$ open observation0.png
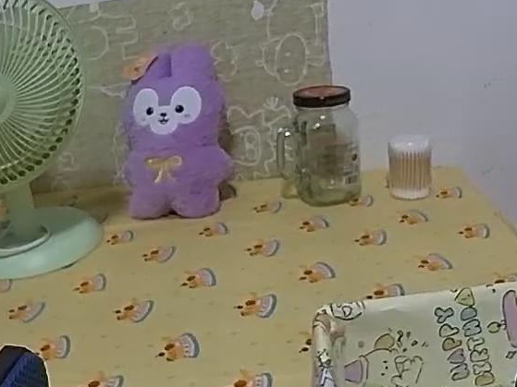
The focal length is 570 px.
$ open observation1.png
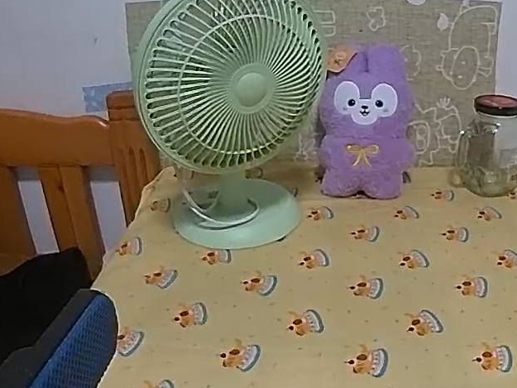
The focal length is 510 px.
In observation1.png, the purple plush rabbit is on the right.
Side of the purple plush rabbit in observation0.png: left.
